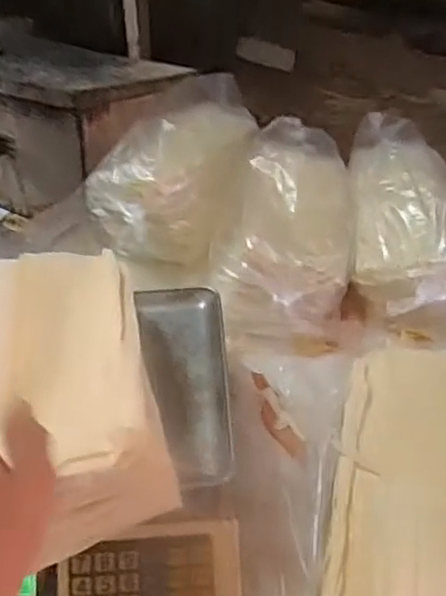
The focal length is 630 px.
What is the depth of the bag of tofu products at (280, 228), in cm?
79.0
